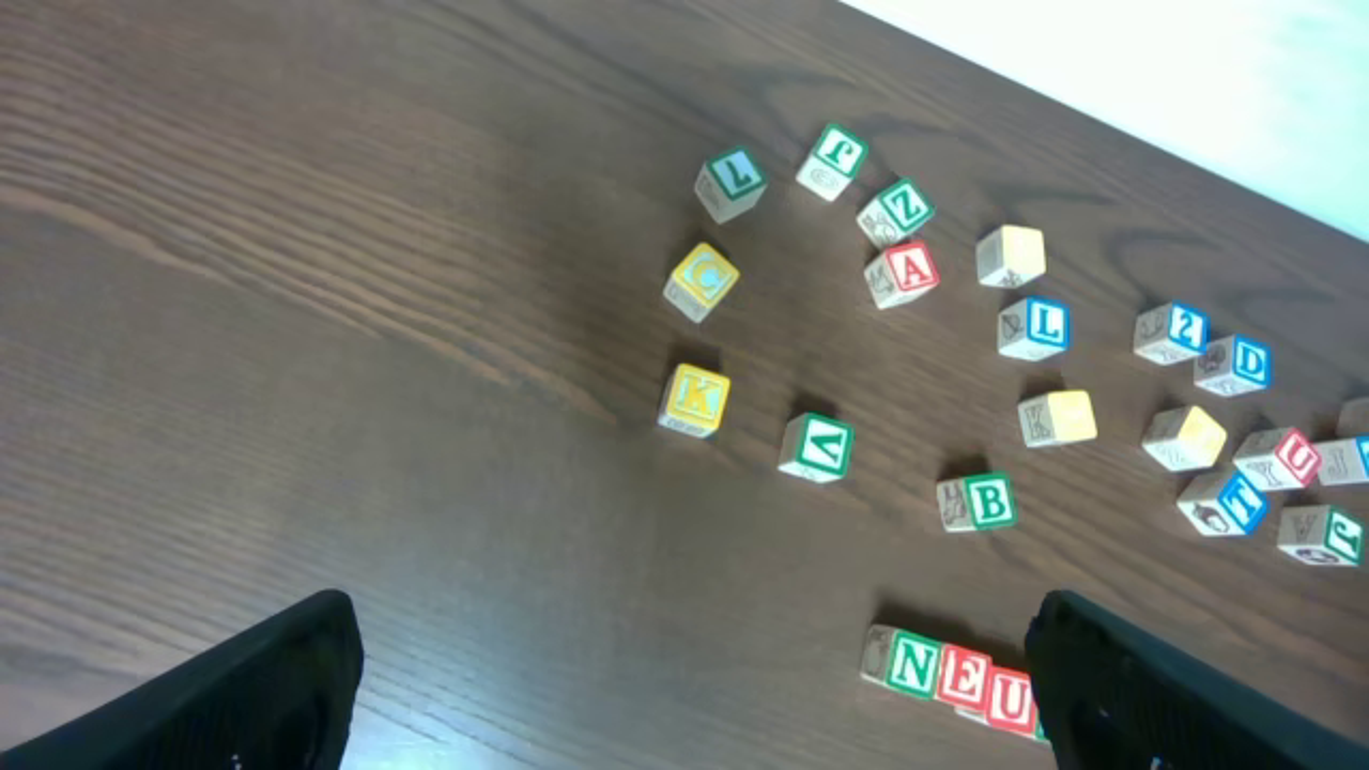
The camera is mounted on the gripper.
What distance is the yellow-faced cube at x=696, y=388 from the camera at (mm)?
Around 379 mm.

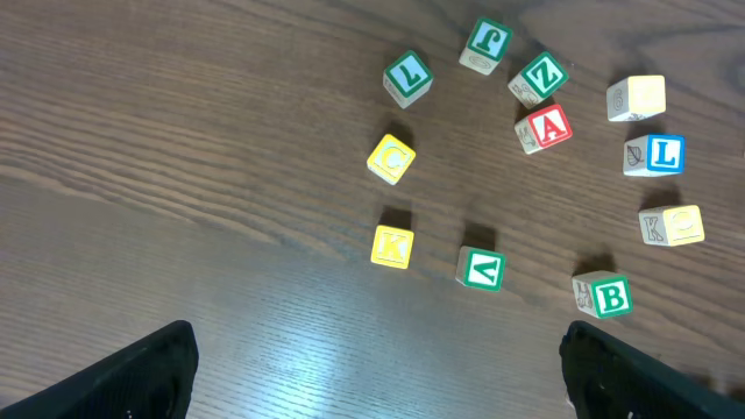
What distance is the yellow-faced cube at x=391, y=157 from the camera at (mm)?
Around 304 mm.

